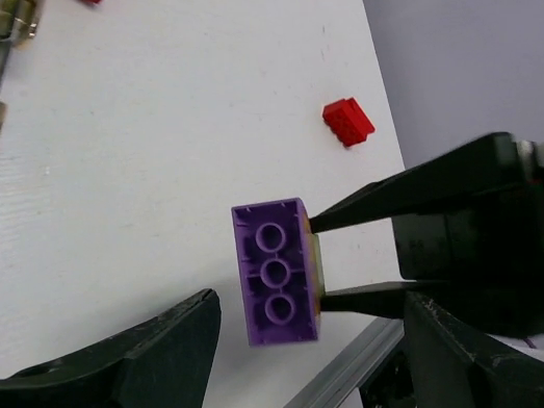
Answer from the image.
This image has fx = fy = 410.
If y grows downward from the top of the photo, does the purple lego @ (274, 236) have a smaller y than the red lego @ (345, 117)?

No.

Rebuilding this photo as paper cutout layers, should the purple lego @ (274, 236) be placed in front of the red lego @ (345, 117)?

Yes.

